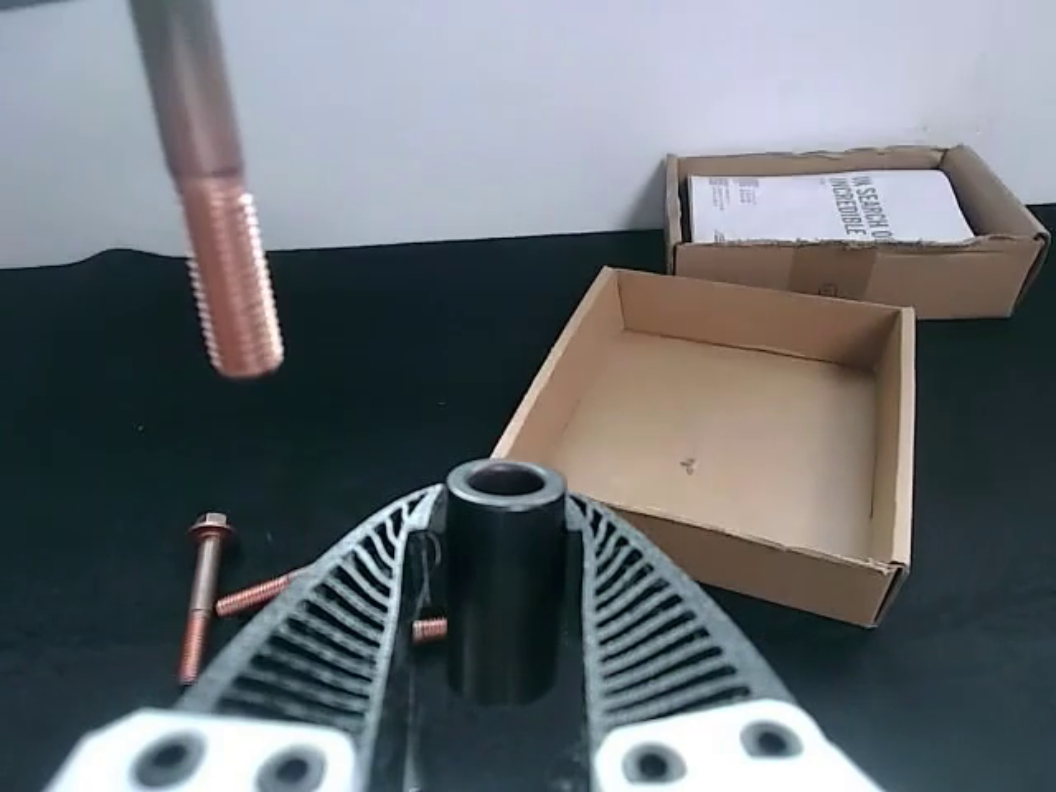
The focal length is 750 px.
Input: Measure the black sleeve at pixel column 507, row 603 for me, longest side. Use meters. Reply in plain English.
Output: 0.041 m end to end.
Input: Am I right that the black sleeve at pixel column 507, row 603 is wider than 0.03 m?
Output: no
